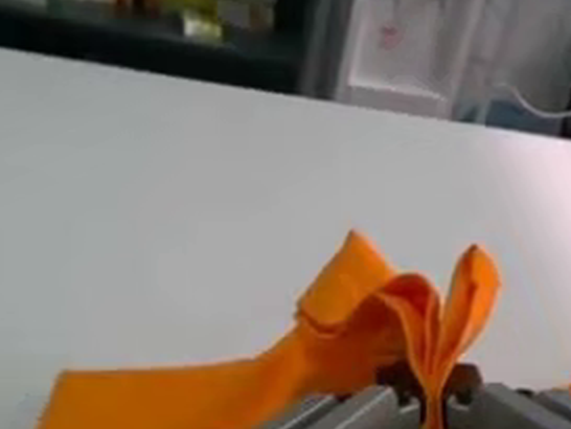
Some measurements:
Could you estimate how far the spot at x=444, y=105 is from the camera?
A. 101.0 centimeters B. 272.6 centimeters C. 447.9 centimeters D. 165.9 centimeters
D

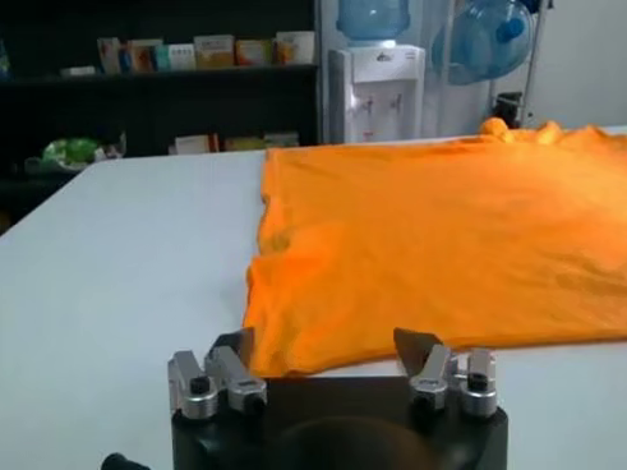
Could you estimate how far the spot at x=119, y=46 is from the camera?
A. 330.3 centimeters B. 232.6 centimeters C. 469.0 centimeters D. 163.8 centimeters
D

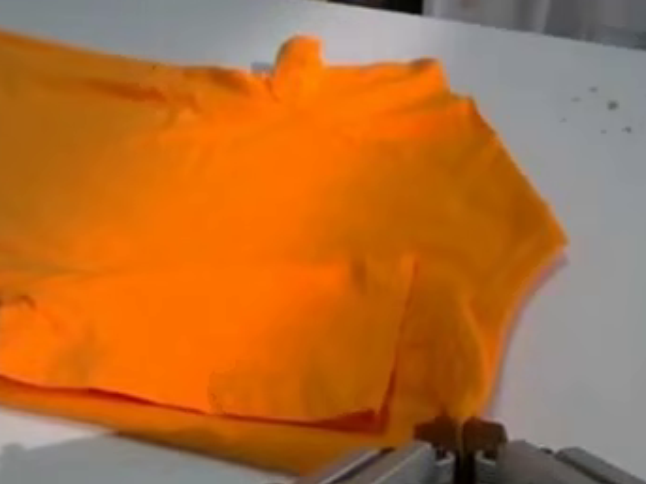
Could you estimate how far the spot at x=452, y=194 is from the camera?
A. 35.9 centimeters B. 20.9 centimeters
A

